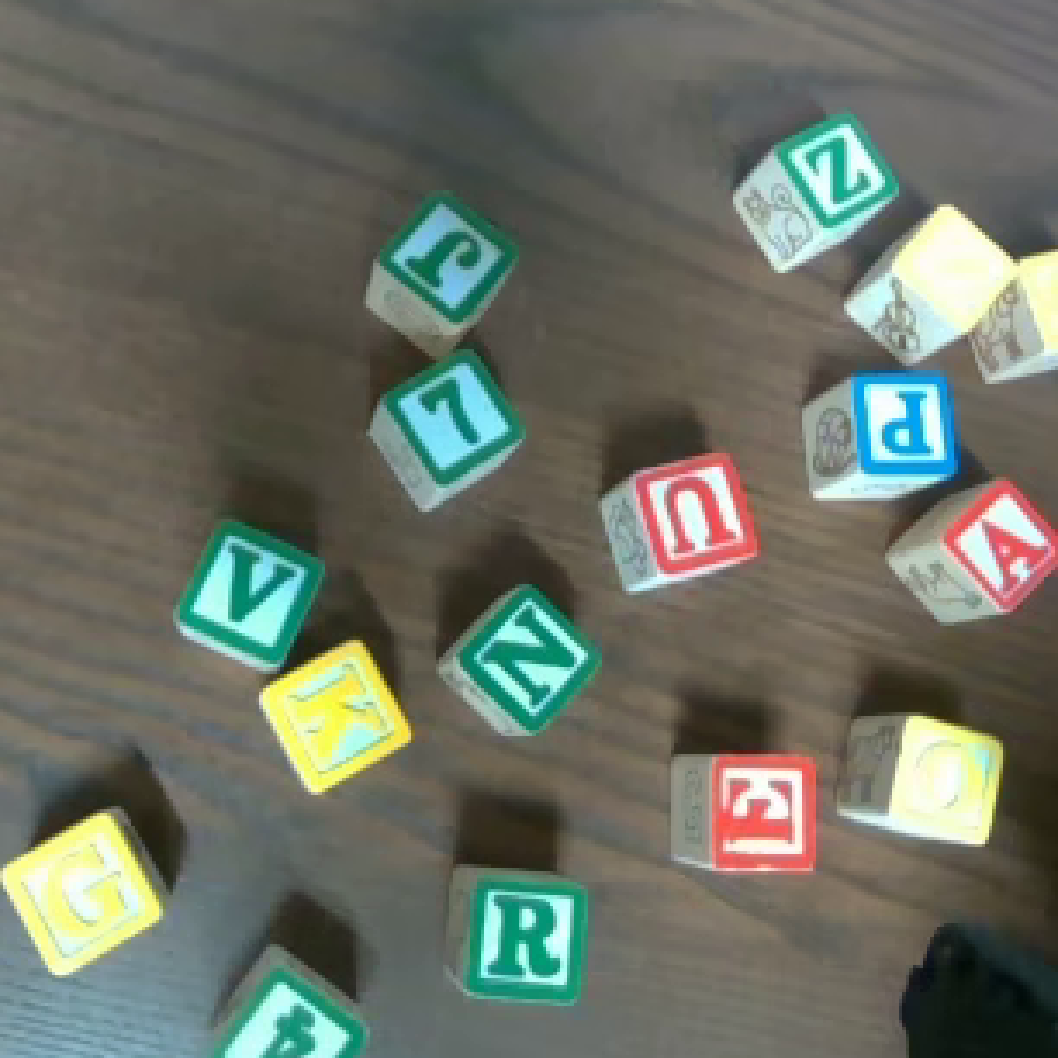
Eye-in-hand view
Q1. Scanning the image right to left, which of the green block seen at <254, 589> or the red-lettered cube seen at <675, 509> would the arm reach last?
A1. the green block

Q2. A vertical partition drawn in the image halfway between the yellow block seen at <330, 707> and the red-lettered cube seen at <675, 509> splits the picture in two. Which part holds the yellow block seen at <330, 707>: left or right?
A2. left

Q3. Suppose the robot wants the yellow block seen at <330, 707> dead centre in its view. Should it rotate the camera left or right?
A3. left

